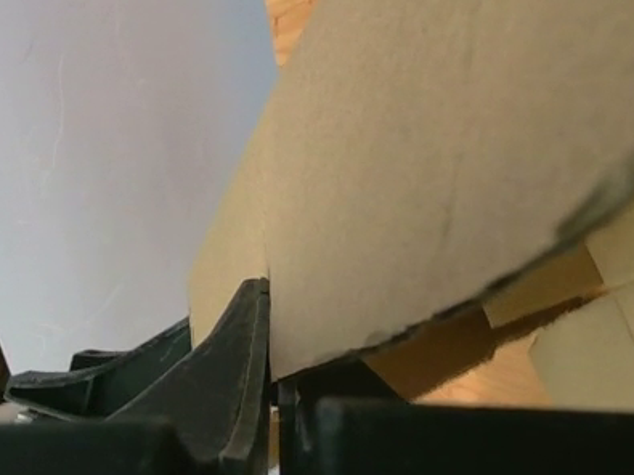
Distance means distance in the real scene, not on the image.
1. Distance, the spot at pixel <73, 316> to the spot at pixel <267, 39>?
Approximately 302mm.
2. What distance separates the spot at pixel <166, 28> from the spot at pixel <565, 352>?
They're about 415mm apart.
3. How far from the camera would you say the spot at pixel <55, 246> is?
579mm.
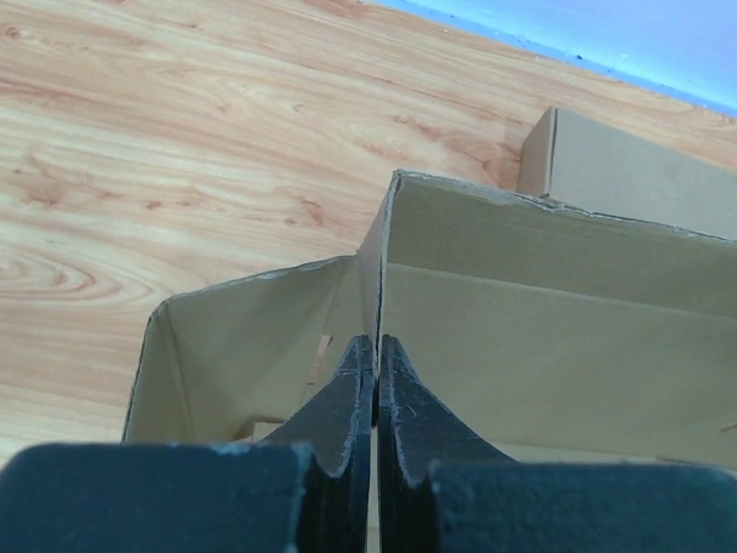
4. Distance, the spot at pixel <510, 364> to the spot at pixel <7, 172>?
Approximately 351mm.
5. What distance separates the spot at pixel <196, 18> from the spot at pixel <371, 189>?
They're about 211mm apart.
6. How far from the camera would you say the spot at pixel <196, 18> is?
446mm.
